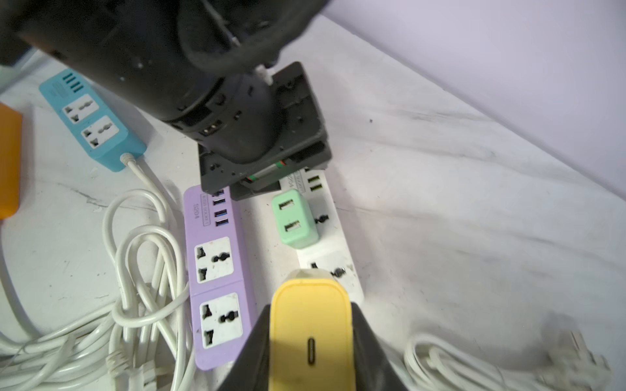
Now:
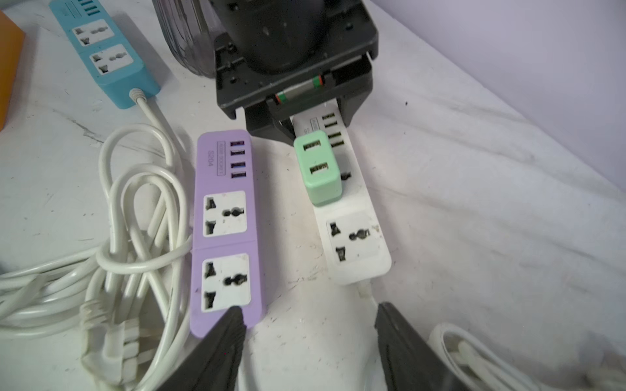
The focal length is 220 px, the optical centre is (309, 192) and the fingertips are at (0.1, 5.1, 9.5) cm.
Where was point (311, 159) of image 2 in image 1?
[286, 217]
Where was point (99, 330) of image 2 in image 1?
[124, 376]
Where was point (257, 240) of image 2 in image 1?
[243, 279]
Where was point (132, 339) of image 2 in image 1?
[150, 380]
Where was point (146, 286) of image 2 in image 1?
[157, 331]
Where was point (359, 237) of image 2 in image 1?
[336, 276]
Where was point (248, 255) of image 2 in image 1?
[237, 294]
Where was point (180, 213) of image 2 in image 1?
[177, 264]
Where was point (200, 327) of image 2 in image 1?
[204, 361]
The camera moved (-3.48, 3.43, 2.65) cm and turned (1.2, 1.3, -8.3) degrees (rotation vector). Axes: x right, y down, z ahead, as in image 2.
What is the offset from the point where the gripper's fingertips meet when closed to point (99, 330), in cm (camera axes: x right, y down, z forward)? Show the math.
Same point in image 1: (124, 376)
Lens distortion: small, but non-square pixels can throw off triangulation
Estimated depth ≈ 14.9 cm
Right of the camera ≈ -14.2 cm
Down from the camera ≈ 8.8 cm
From the fingertips = (right, down, depth) − fingertips = (-14.2, 8.8, 14.9) − (0.1, 5.1, 9.5) = (-14.3, 3.7, 5.4) cm
If I closed now, would that point be between the fingertips? no
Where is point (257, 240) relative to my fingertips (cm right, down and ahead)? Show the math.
Same point in image 1: (243, 279)
Lens distortion: small, but non-square pixels can throw off triangulation
Estimated depth ≈ 17.4 cm
Right of the camera ≈ -4.1 cm
Down from the camera ≈ 3.5 cm
From the fingertips = (right, down, depth) − fingertips = (-4.1, 3.5, 17.4) − (0.1, 5.1, 9.5) = (-4.2, -1.6, 7.9) cm
If I closed now, would that point be between the fingertips? no
